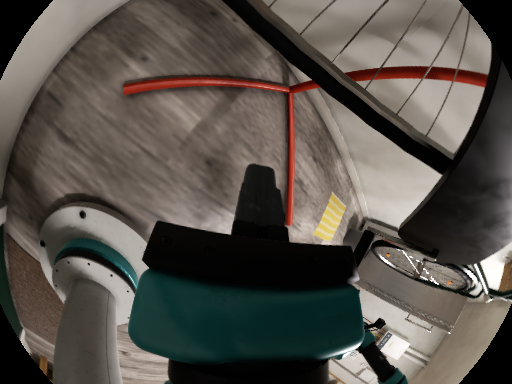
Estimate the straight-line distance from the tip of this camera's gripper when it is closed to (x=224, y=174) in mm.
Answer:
467

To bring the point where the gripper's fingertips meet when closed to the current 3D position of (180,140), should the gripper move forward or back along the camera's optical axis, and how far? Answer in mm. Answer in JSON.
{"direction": "forward", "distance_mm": 338}

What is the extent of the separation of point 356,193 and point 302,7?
1318 mm

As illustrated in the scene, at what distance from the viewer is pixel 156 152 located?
0.44 metres

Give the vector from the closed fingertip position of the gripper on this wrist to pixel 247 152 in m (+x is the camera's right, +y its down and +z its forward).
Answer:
(-0.031, -0.140, 0.478)

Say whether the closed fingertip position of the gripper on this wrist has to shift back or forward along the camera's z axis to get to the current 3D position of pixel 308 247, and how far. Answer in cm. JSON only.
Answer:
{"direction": "back", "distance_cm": 6.1}

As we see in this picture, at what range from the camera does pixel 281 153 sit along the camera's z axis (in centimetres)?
69.8

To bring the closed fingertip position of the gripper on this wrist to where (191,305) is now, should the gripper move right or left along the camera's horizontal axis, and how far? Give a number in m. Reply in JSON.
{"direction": "left", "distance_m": 0.021}

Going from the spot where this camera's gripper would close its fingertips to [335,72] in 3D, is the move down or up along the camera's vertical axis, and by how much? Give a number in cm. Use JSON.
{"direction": "up", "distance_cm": 15.3}

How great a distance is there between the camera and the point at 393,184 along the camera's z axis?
2.685 ft

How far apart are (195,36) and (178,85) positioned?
0.723 ft

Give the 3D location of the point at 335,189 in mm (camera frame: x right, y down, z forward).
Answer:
(521, -16, 1018)

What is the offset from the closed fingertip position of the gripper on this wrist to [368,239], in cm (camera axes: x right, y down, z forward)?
(23.9, 10.7, 16.1)

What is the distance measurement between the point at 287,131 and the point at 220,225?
1.556 feet

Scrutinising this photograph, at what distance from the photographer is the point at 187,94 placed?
43.8cm

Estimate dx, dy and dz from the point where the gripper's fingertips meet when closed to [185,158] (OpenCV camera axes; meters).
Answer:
(-0.223, -0.100, 0.362)

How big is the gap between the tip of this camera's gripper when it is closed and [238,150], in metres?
0.48

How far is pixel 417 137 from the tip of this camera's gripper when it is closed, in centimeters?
24.0

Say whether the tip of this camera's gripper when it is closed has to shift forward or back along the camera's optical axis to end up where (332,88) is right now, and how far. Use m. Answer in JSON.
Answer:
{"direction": "forward", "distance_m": 0.056}

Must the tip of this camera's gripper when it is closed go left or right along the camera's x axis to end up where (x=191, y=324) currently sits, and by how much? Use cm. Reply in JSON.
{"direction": "left", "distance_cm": 2.0}
